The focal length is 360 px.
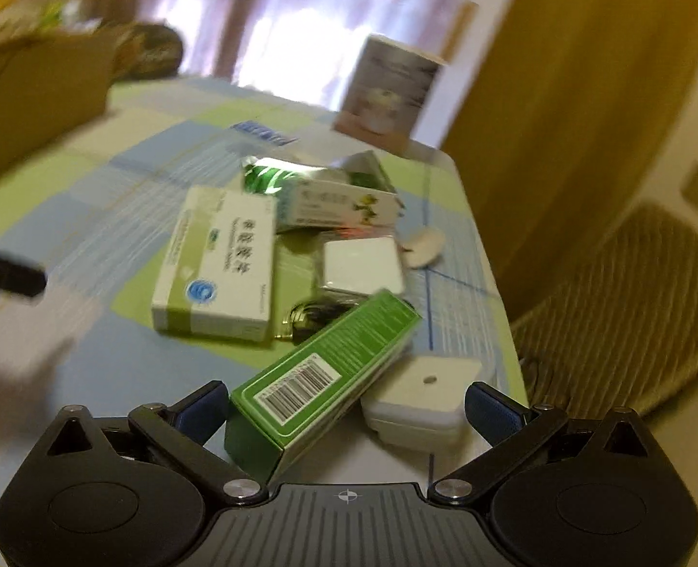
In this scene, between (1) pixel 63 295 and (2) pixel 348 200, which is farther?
(2) pixel 348 200

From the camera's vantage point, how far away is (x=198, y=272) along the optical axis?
20.0 centimetres

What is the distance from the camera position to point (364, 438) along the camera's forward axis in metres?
0.185

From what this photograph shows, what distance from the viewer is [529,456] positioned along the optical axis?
0.062m

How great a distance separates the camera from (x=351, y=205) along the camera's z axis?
31.1 centimetres

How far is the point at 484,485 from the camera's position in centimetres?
5.4

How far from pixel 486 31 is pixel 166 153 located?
0.672 meters

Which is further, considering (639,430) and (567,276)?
(567,276)

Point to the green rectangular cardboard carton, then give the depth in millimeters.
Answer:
(322, 381), 138 millimeters

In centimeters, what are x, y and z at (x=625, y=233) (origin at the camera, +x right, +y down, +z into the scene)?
(61.1, -11.8, 61.7)

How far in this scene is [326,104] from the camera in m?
1.425

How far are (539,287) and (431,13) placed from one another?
114.1 centimetres

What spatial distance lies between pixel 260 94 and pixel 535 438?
2.464 feet

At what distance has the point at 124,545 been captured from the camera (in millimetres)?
35

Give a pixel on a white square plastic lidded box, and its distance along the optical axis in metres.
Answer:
(421, 398), 0.168 metres

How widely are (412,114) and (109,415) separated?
0.566m

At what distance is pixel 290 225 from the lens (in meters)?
0.280

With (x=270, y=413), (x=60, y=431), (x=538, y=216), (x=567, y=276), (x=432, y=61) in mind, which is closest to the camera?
(x=60, y=431)

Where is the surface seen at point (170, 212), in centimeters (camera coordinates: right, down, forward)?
(-15.4, -6.2, 28.0)
